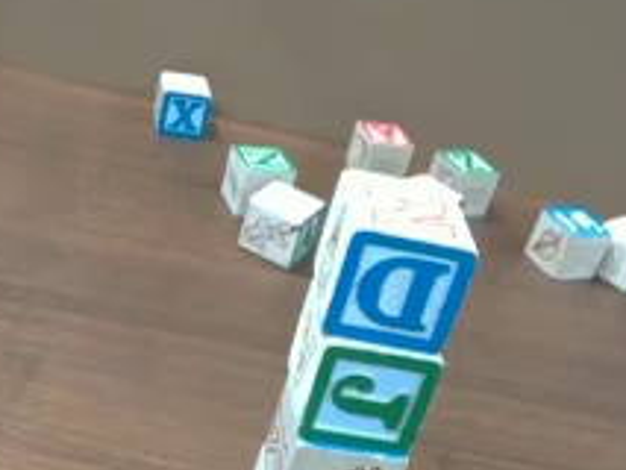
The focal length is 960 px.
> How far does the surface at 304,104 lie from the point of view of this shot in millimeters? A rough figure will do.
Approximately 620 mm
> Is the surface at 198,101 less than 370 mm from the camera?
No
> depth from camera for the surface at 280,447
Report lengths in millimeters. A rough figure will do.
Approximately 246 mm
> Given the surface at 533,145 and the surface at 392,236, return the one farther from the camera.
The surface at 533,145
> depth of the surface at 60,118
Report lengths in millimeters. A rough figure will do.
Approximately 559 mm
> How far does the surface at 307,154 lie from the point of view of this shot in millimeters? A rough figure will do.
Approximately 605 mm
